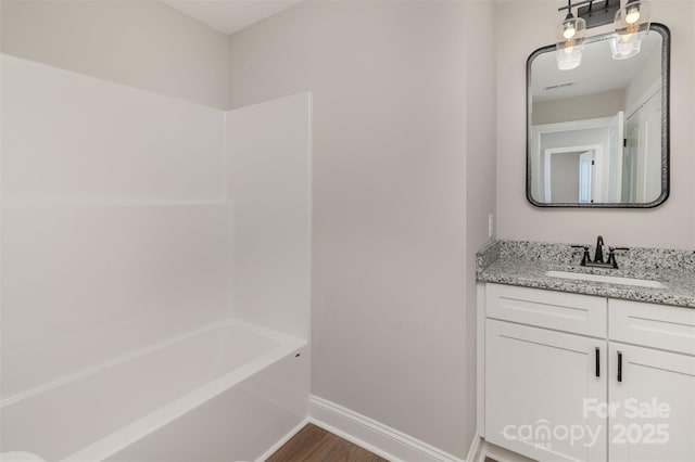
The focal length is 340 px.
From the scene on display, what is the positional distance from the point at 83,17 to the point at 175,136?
27.5 inches

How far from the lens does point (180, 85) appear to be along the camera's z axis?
87.2 inches

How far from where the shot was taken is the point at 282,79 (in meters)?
2.15

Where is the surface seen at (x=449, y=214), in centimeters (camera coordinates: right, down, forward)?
(47, -8, 154)

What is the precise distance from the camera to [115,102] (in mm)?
1833

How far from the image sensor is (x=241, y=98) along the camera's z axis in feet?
7.89

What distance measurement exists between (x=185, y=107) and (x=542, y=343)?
244 centimetres

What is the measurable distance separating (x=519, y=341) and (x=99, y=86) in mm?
2485

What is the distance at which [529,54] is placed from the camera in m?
2.05

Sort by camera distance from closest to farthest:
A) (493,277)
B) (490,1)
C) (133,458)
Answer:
(133,458) → (493,277) → (490,1)

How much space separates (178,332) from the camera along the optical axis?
7.02 ft

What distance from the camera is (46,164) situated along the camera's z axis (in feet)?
5.24

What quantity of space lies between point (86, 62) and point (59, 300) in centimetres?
124

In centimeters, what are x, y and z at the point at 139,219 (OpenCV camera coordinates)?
(-119, -7, 193)

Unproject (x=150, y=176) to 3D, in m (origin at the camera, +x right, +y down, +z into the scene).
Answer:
(-1.18, -0.33, 2.02)

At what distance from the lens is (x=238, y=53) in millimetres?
2424

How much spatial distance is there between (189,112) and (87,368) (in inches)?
62.4

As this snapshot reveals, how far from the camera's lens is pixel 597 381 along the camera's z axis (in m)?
1.45

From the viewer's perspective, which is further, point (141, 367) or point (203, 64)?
point (203, 64)

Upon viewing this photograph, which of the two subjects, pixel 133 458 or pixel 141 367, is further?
pixel 141 367

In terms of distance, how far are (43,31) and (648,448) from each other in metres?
3.30

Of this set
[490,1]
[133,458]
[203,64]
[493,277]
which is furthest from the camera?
[203,64]
